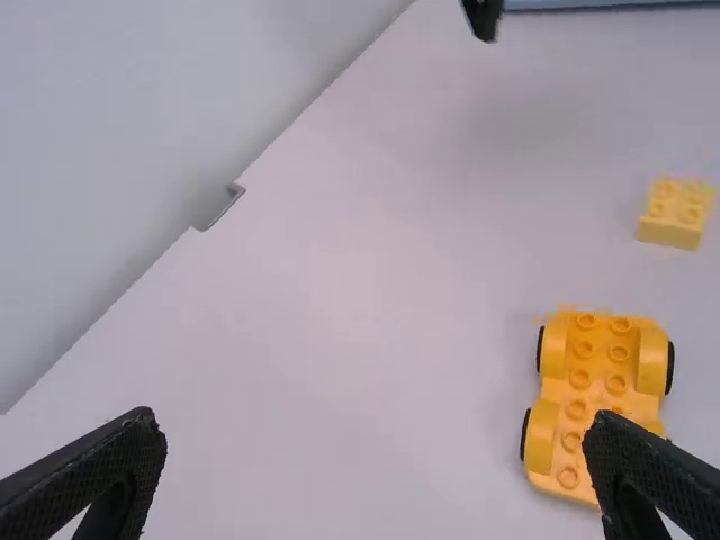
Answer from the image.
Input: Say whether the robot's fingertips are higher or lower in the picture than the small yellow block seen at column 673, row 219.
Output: Lower.
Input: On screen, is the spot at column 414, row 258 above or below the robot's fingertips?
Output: Above.
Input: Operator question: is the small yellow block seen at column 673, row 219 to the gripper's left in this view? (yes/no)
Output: no
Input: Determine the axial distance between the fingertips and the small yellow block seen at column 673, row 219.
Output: Roughly 0.170 m.
